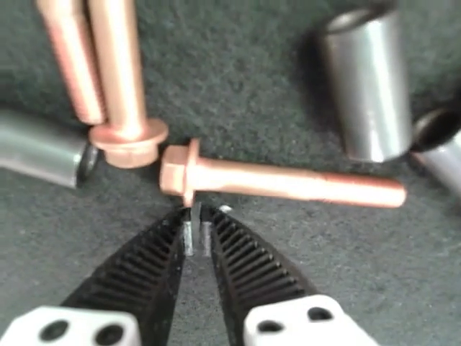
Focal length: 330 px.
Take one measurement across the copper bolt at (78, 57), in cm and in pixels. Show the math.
Physical span ≈ 1.3 cm
Edge pixels: (59, 65), (94, 52)
Span in pixels = √((94 − 59)² + (65 − 52)²) = 37 px
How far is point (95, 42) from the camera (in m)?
0.106
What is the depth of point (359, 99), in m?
0.101
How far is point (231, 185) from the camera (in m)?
0.126
